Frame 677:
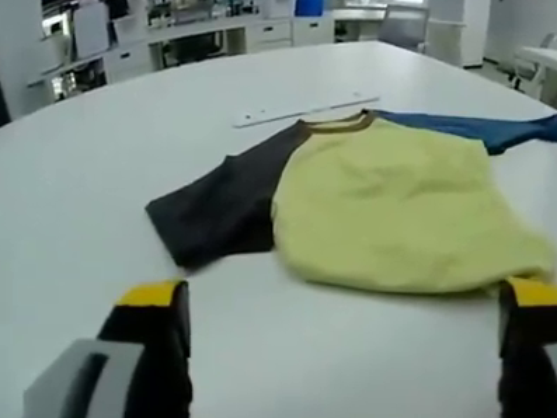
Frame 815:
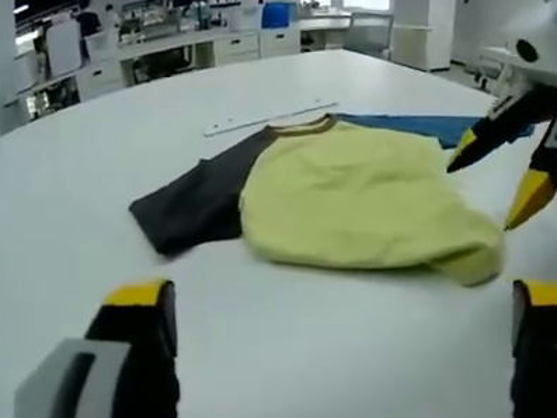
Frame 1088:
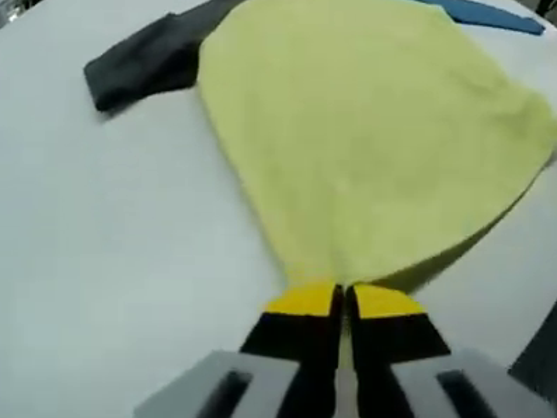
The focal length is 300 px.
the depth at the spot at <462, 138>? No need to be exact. ~180 mm
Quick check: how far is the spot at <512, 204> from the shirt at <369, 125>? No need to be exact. ~118 mm
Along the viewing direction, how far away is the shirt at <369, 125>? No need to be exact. ~192 mm
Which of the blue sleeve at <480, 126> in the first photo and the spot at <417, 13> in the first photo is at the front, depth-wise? The blue sleeve at <480, 126> in the first photo
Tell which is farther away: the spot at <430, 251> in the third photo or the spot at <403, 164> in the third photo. The spot at <403, 164> in the third photo
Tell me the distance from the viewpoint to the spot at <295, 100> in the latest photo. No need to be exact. ~207 mm
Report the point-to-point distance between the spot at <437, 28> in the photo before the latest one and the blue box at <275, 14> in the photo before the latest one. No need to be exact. ~2818 mm
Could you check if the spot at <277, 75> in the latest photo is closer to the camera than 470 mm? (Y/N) Y
